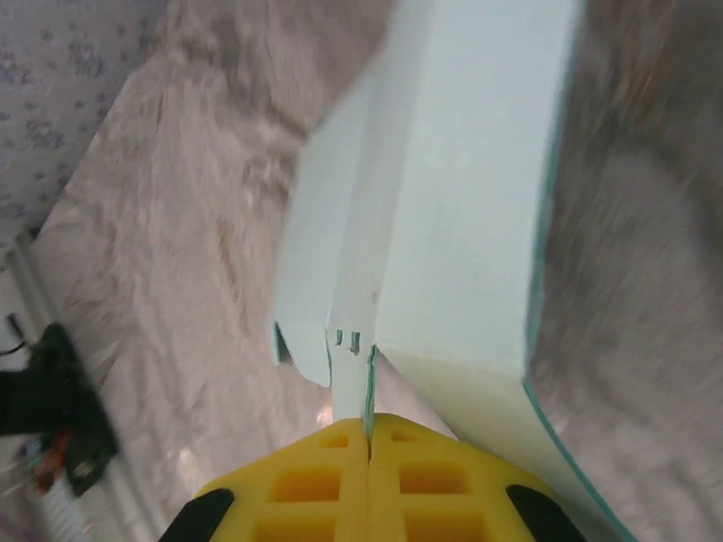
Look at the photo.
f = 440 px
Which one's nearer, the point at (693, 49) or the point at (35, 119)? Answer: The point at (693, 49)
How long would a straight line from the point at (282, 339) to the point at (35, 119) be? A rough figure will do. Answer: Approximately 19 inches
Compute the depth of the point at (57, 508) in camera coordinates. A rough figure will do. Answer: Approximately 17 inches
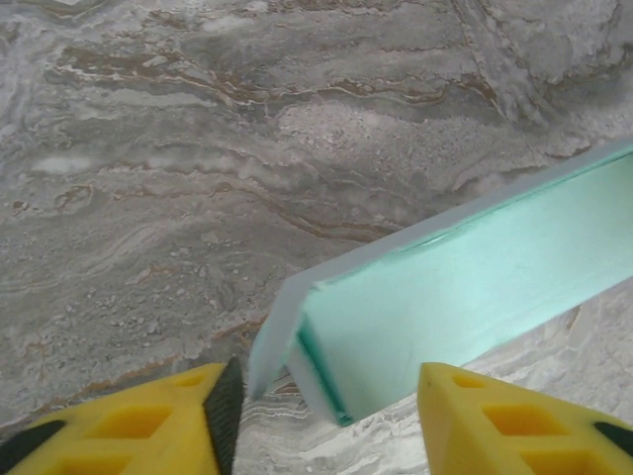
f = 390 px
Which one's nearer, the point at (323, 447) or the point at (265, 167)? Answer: The point at (323, 447)
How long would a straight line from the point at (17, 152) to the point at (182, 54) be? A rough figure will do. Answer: Approximately 5 inches
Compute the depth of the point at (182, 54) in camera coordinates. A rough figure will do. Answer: Approximately 11 inches
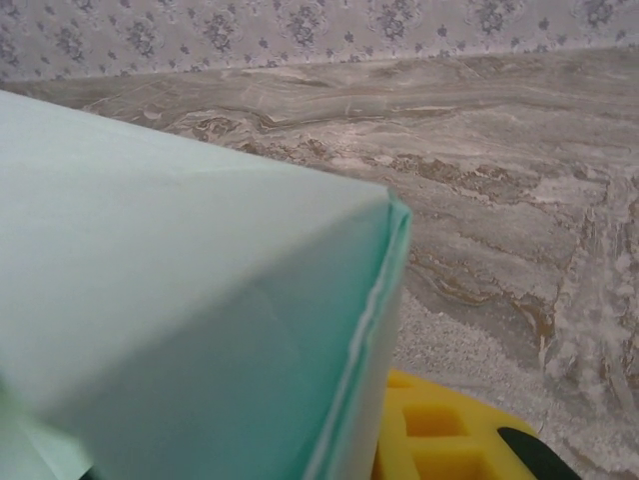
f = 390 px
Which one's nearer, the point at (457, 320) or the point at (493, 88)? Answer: The point at (457, 320)
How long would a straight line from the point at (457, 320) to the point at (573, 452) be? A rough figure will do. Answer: Approximately 3 inches
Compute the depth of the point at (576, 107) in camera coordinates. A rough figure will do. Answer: Approximately 15 inches
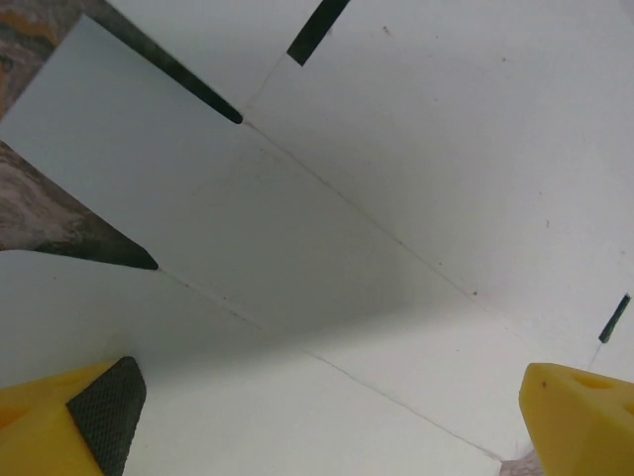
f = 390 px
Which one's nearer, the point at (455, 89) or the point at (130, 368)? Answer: The point at (130, 368)
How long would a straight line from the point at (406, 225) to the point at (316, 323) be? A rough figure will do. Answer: Approximately 2 inches
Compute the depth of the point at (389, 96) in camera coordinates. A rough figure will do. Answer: Approximately 5 inches
